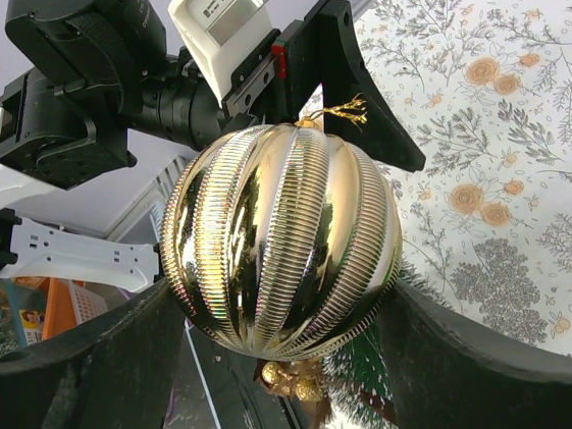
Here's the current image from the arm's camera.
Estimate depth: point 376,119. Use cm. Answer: 27.0 centimeters.
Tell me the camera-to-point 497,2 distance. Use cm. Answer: 56.8 centimeters or so.
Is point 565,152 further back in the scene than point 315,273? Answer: yep
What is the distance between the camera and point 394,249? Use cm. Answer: Depth: 11.4 centimeters.
